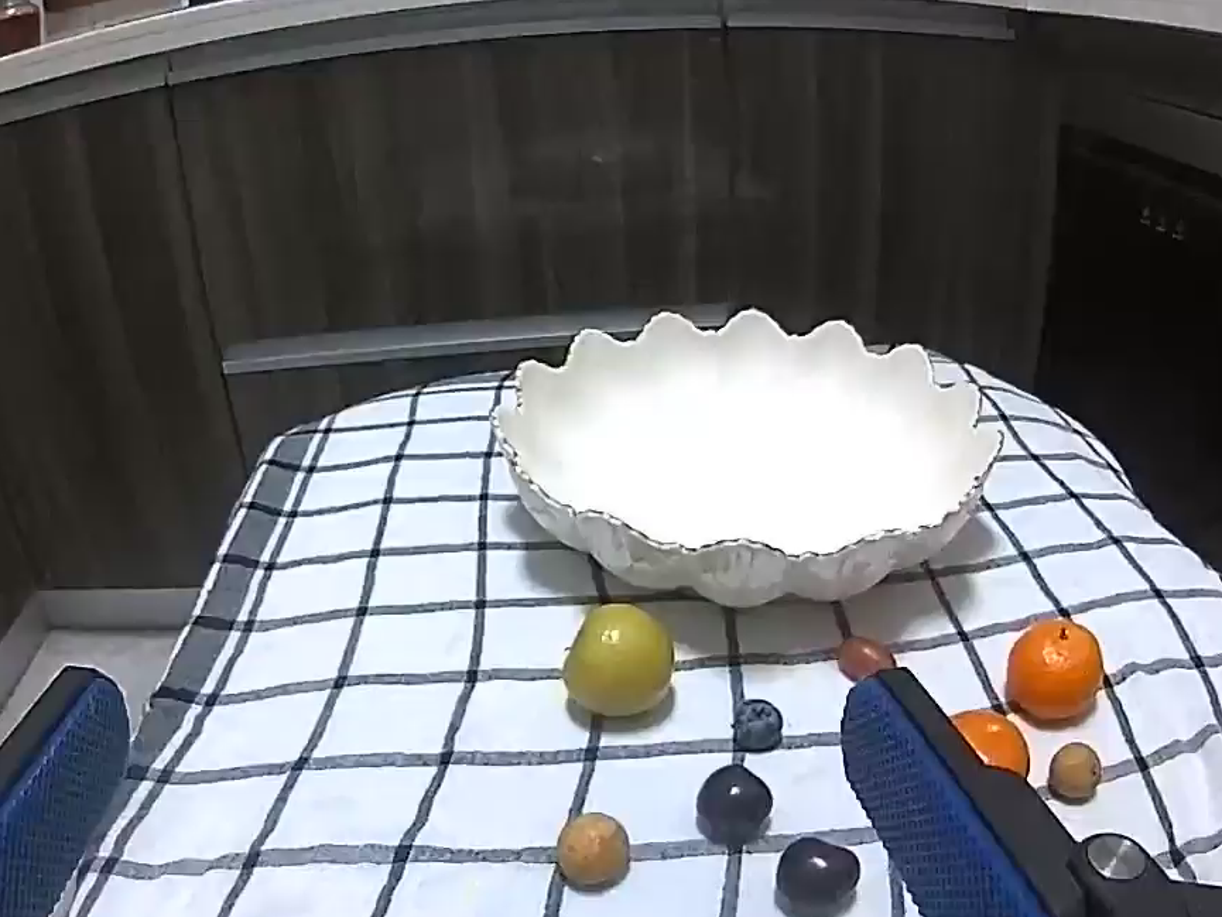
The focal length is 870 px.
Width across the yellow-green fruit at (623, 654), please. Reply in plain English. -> The span of the yellow-green fruit at (623, 654) from edge to edge is 4.5 cm.
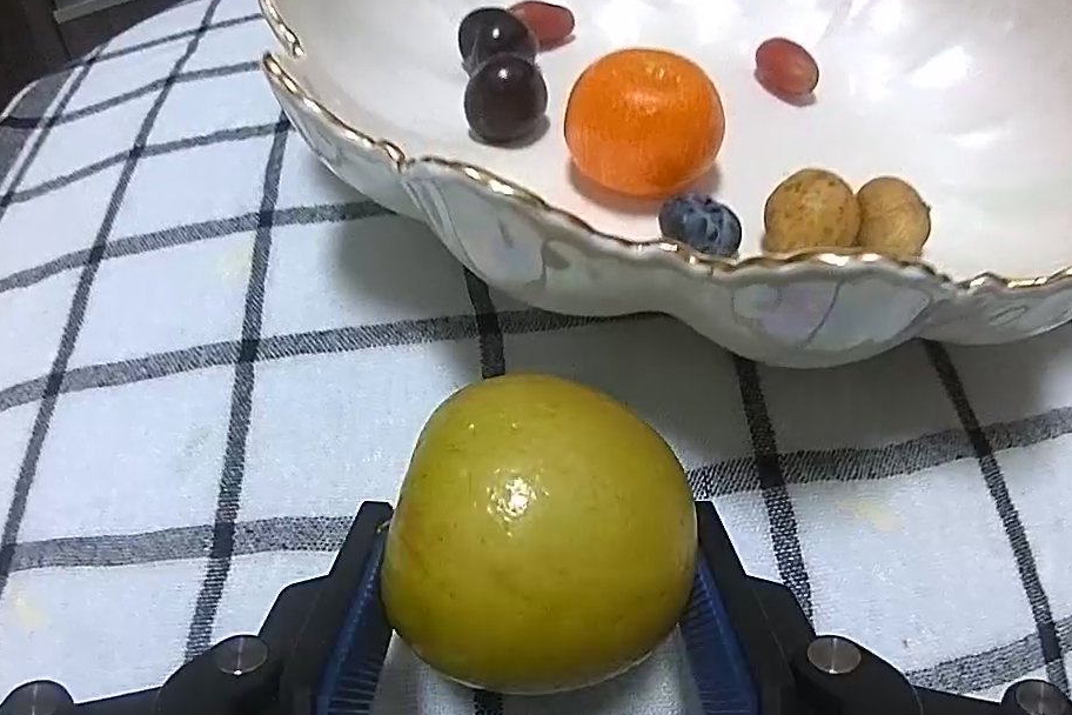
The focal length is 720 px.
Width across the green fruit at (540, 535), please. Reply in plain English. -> The span of the green fruit at (540, 535) from edge to edge is 4.0 cm.
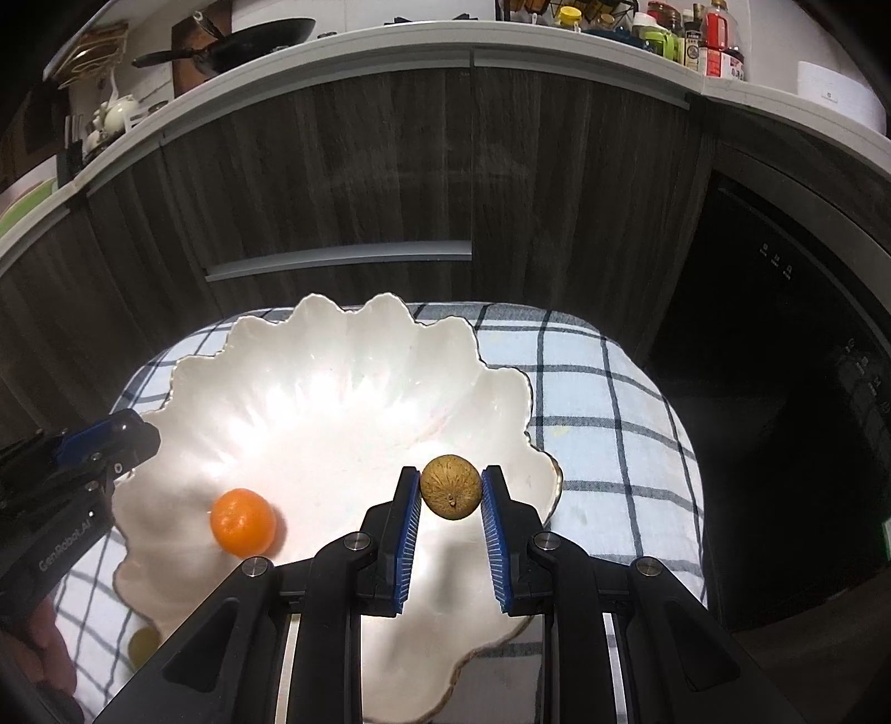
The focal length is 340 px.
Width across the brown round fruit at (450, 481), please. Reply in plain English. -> The span of the brown round fruit at (450, 481) from edge to edge is 2.2 cm.
